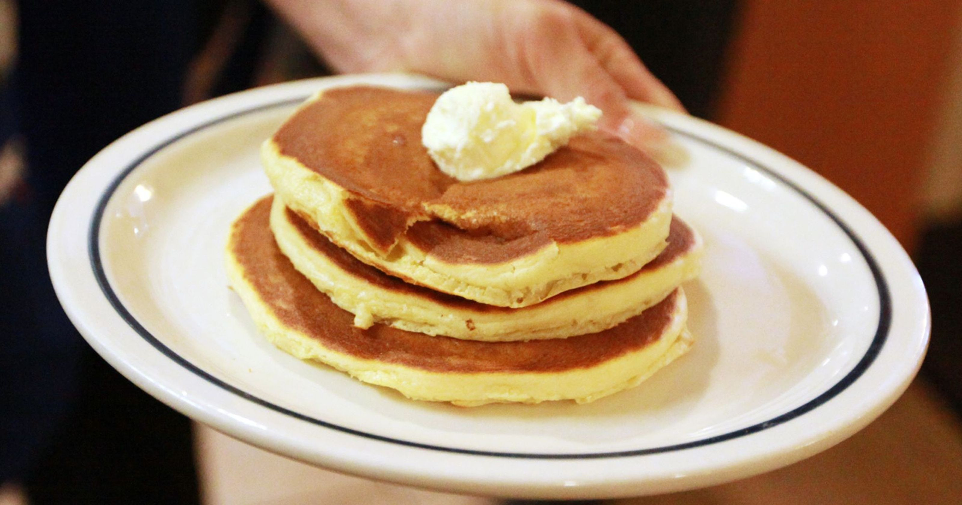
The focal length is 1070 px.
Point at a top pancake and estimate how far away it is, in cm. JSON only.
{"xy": [463, 219], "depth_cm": 31.5}
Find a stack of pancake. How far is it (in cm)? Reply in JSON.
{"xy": [462, 260], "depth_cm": 30.4}
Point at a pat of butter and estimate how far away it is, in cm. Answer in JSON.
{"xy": [498, 129], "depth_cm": 33.7}
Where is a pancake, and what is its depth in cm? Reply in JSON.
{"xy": [442, 357], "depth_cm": 30.8}
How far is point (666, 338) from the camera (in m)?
0.326
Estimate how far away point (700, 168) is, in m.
0.428
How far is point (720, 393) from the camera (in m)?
0.317
